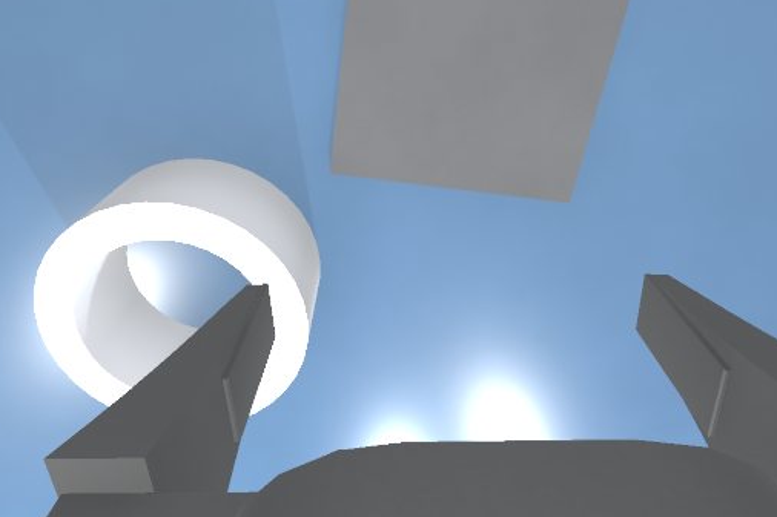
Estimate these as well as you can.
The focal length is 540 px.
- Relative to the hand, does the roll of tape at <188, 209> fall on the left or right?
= left
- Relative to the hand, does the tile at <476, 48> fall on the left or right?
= right
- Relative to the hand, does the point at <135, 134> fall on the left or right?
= left
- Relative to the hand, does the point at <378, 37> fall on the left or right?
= left
